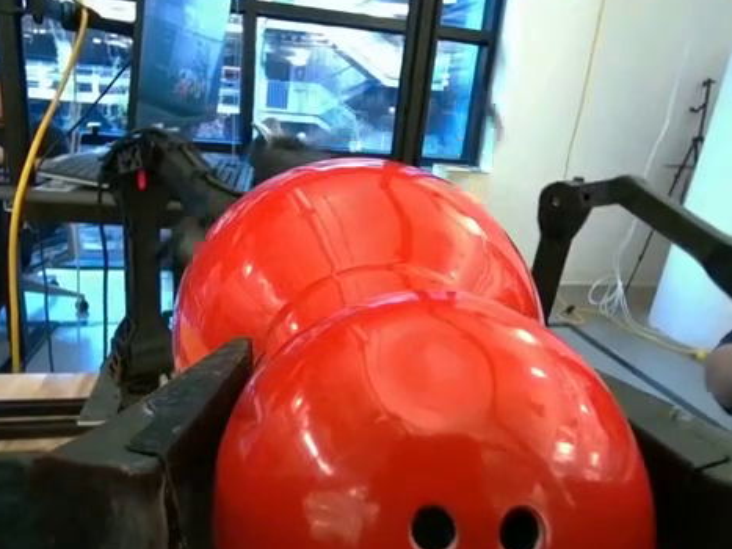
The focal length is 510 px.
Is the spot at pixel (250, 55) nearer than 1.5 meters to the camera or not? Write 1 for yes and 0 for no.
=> 0
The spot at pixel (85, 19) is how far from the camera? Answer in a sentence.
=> Measured from the camera, the spot at pixel (85, 19) is 0.920 meters away.
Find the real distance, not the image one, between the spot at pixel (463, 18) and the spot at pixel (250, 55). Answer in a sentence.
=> The direct distance between the spot at pixel (463, 18) and the spot at pixel (250, 55) works out to 1.049 meters.
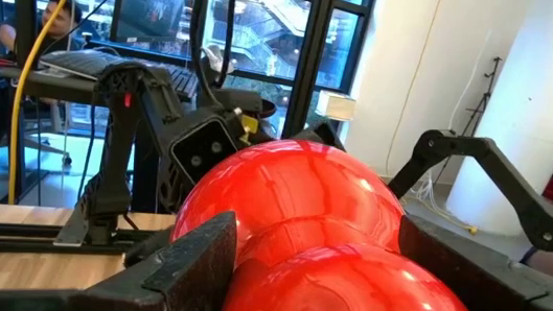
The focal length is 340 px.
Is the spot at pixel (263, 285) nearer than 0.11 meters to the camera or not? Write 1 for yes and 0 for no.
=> 1
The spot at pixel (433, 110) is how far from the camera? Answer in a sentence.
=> Measured from the camera, the spot at pixel (433, 110) is 2.524 meters away.
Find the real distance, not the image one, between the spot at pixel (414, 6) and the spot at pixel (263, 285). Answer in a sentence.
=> The direct distance between the spot at pixel (414, 6) and the spot at pixel (263, 285) works out to 2.624 meters.
